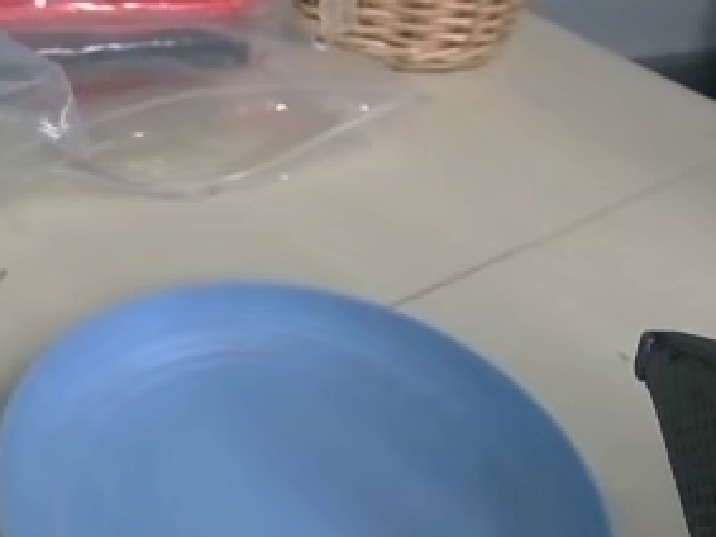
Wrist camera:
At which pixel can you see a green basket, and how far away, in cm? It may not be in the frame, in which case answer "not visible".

not visible

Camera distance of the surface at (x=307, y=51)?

Along the camera's viewing axis, the surface at (x=307, y=51) is 56.7 cm out.

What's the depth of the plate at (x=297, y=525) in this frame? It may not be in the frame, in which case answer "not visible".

The plate at (x=297, y=525) sits 31.1 cm from the camera.

